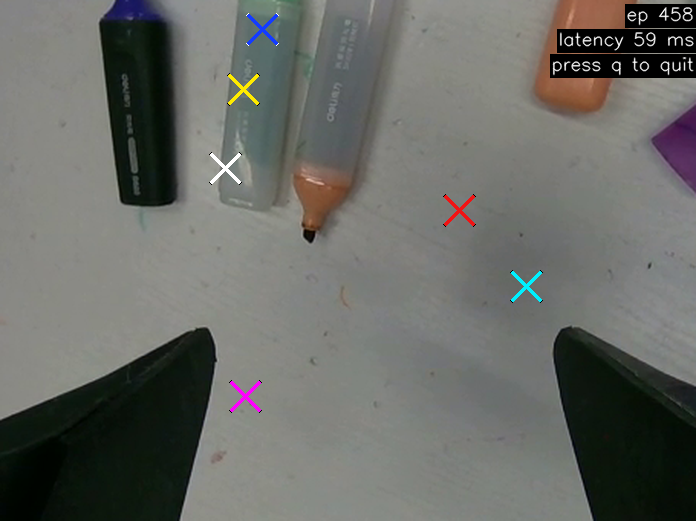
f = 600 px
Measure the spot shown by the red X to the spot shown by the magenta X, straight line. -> 12.7 centimeters
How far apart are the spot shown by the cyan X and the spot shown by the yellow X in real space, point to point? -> 12.9 centimeters
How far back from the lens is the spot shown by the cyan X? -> 22.2 centimeters
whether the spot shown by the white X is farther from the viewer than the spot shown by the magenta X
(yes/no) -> No
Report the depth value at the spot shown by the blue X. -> 21.9 centimeters
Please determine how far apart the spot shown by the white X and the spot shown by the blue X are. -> 5.4 centimeters
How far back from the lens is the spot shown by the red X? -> 22.3 centimeters
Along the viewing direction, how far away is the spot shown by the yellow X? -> 22.5 centimeters
